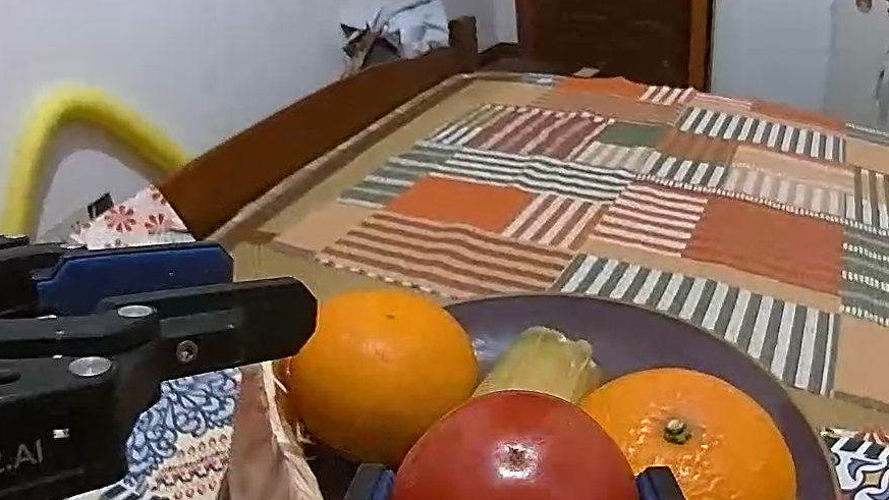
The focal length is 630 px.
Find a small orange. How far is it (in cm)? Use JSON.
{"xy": [388, 360], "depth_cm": 18.9}
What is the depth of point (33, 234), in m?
1.02
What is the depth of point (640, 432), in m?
0.15
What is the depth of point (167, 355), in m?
0.11
